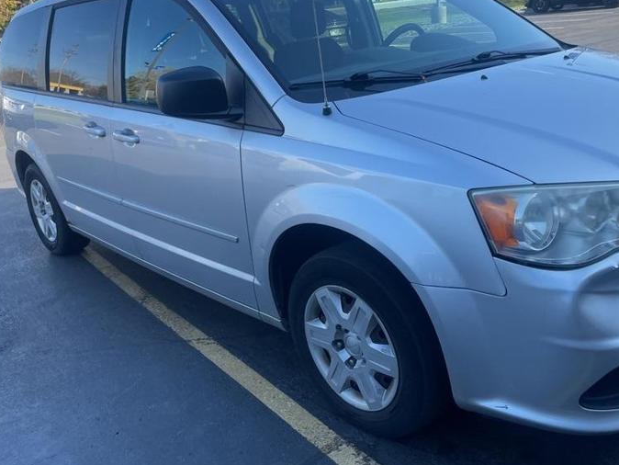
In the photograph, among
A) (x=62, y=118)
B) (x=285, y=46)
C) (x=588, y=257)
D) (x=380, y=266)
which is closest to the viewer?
(x=588, y=257)

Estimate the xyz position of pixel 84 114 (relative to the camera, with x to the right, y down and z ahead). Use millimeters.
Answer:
(-1346, -704, 4358)

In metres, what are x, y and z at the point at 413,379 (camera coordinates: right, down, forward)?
(0.38, 0.54, 2.72)

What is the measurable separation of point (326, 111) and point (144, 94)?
1.36 metres

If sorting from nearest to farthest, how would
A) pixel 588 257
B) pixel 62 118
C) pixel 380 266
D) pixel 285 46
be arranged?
pixel 588 257 < pixel 380 266 < pixel 285 46 < pixel 62 118

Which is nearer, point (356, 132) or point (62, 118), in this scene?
point (356, 132)

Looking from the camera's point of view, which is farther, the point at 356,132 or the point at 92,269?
the point at 92,269

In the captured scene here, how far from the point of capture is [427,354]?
8.64 ft

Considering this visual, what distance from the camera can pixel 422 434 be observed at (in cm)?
303

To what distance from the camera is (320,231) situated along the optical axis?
2939mm

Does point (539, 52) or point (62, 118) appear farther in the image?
point (62, 118)

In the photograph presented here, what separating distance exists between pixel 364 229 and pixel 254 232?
70 centimetres

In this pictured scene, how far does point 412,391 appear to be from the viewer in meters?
2.74

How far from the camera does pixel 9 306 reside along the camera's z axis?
16.2ft

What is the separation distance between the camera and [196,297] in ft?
15.5

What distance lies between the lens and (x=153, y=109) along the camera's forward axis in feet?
12.2

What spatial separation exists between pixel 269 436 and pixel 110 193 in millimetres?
1874

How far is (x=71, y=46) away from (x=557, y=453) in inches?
146

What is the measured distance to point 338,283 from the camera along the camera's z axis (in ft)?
9.37

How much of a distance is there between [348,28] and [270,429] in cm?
194

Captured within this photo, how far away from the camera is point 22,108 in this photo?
5371mm

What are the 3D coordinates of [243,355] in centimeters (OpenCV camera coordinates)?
(-35, 65, 389)

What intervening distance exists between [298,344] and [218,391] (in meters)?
0.58
